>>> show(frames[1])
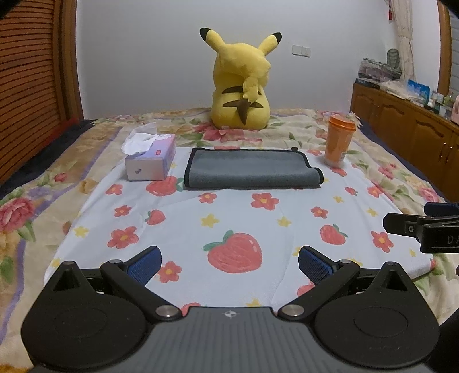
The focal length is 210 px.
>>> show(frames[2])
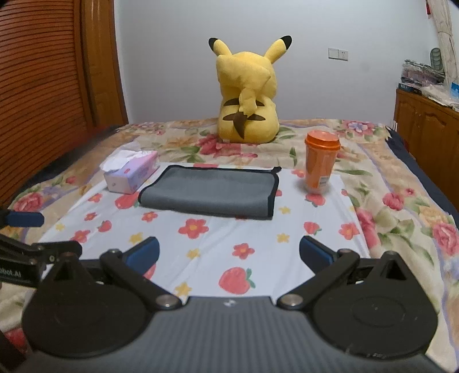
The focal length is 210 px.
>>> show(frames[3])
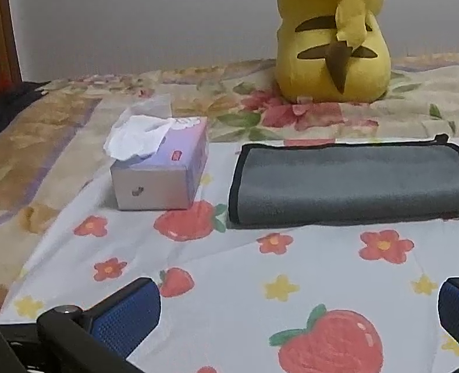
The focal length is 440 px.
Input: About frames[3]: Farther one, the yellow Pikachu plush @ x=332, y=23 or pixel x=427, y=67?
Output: pixel x=427, y=67
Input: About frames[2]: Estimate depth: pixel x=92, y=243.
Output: approximately 357 millimetres
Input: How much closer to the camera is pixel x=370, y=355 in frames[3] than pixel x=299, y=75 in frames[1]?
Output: 1299 millimetres
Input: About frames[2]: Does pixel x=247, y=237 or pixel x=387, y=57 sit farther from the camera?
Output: pixel x=387, y=57
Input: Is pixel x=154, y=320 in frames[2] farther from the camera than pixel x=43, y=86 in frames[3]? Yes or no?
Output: no
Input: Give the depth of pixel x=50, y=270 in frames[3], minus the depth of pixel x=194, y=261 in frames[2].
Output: 73 millimetres
